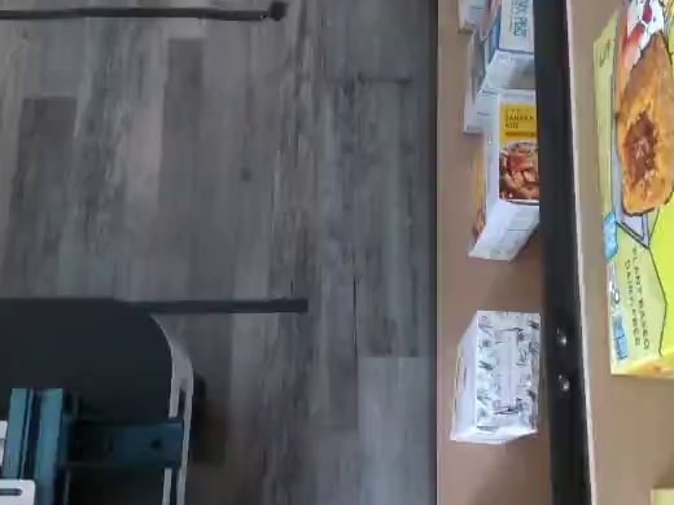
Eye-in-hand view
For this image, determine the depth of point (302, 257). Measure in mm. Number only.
1088

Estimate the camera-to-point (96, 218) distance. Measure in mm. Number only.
1126

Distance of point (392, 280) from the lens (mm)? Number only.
1071

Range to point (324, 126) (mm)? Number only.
1147

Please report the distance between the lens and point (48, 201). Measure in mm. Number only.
1138

